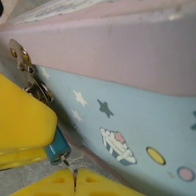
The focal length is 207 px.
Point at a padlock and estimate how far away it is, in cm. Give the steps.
Pixel: (57, 150)
Edges: (45, 151), (66, 140)
Apparent size = √((66 - 45)² + (151 - 140)²) = 24 px
True size ≈ 1.1 cm
Depth = focal length · true size / apparent size = 207 · 1.1 / 24 = 9.5 cm
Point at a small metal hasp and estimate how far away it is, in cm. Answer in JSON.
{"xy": [26, 67], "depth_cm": 9.6}
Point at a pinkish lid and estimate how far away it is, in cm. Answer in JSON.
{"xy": [143, 46], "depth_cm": 3.6}
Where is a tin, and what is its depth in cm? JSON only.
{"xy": [143, 125], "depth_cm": 5.3}
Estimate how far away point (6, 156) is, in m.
0.101
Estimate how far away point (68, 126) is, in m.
0.107
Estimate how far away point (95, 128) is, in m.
0.081
